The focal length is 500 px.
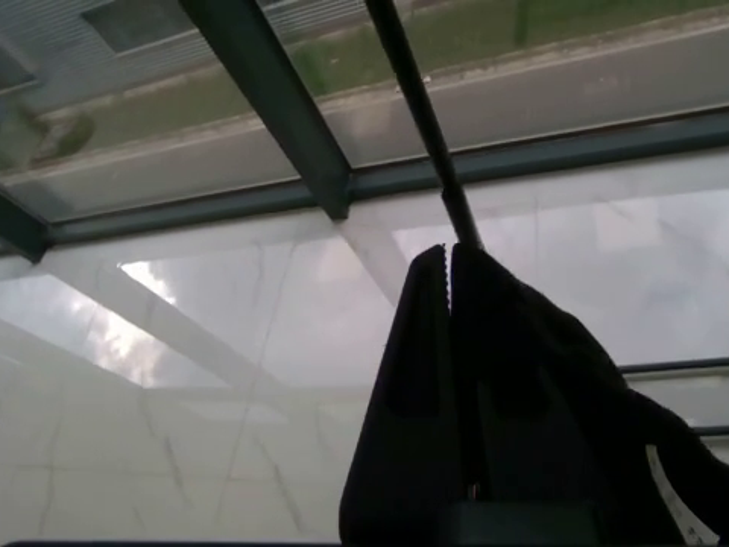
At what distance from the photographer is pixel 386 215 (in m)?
1.62

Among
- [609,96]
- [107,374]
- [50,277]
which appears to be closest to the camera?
[609,96]

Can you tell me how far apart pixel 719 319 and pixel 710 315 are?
21mm

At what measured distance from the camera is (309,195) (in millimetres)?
1729

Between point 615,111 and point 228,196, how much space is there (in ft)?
4.34

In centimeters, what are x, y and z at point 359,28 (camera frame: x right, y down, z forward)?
(-1.4, -63.0, 128.6)

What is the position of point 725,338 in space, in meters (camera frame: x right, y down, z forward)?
(0.802, 0.144, 1.048)

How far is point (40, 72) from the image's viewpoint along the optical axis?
1.54 m

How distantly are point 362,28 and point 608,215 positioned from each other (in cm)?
82.0

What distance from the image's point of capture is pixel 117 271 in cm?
198.4

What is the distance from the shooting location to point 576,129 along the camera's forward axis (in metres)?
1.43

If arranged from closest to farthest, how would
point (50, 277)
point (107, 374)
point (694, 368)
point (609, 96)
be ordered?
point (694, 368), point (609, 96), point (107, 374), point (50, 277)

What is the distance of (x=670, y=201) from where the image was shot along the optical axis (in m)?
1.27

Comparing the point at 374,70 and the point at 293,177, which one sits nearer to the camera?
the point at 374,70

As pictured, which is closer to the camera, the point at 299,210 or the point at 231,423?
the point at 231,423

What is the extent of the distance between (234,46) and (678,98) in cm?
115.8

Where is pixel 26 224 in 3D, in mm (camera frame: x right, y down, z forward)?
(-1409, -206, 2189)

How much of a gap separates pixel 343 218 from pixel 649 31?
3.298ft

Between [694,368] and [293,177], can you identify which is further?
[293,177]

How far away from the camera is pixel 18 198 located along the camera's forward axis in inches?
83.12

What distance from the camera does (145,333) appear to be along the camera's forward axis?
1.74m

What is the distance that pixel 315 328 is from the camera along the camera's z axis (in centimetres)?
148.0

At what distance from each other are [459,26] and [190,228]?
4.056 feet
